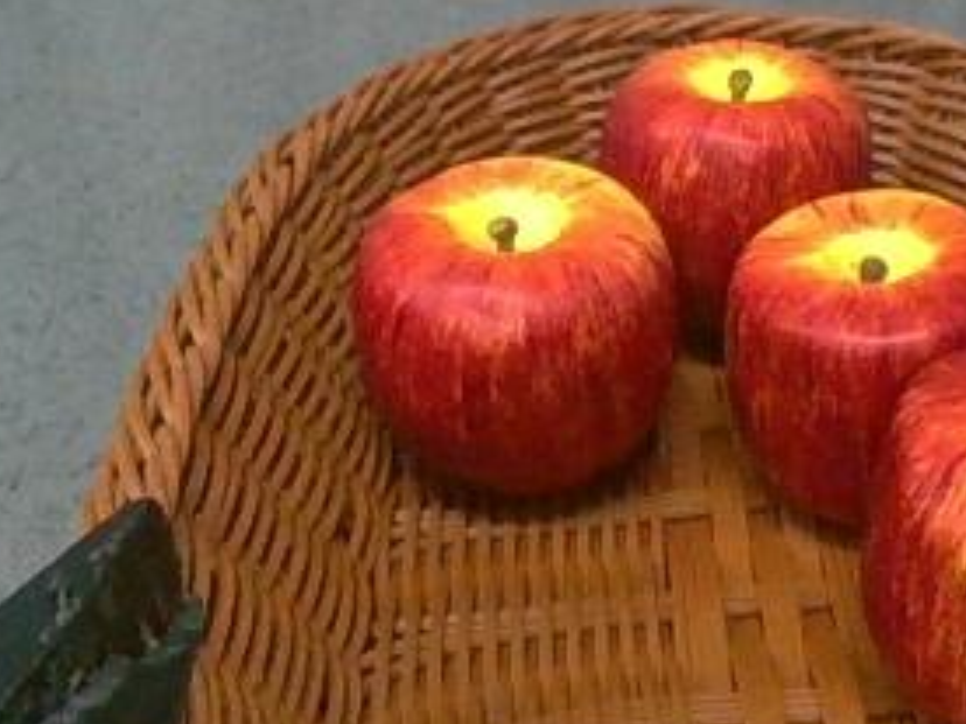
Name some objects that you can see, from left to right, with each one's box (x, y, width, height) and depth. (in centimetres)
1. red apple: [350, 157, 329, 340]; 27.5 cm
2. red apple: [598, 38, 274, 308]; 32.6 cm

